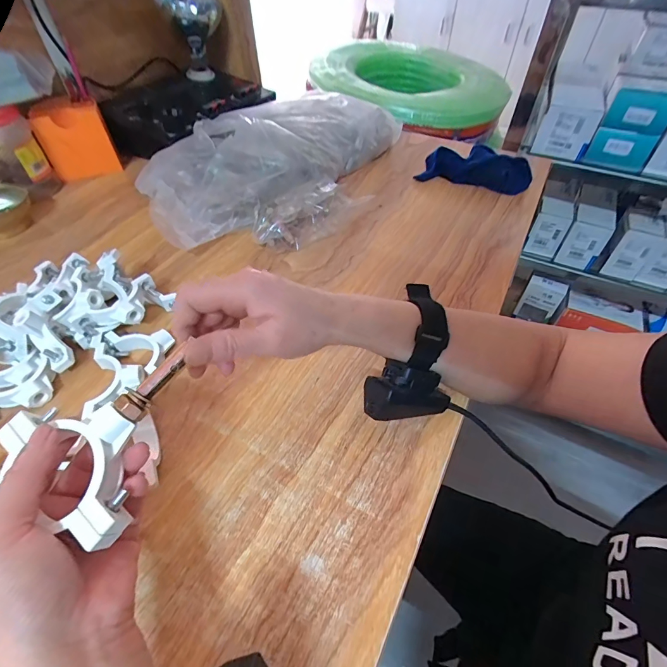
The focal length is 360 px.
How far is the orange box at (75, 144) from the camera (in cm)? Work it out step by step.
Opposite edges: (54, 97), (88, 178)
Physical size ≈ 14.5 cm
Size in the image = √((88 - 54)² + (178 - 97)²) = 88 px
Depth = focal length · physical size / size in the image = 360 · 14.5 / 88 = 59.3 cm
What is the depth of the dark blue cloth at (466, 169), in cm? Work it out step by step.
Opposite edges: (425, 159), (532, 175)
Physical size ≈ 17.3 cm
Size in the image = √((532 - 425)² + (175 - 159)²) = 108 px
Depth = focal length · physical size / size in the image = 360 · 17.3 / 108 = 57.7 cm
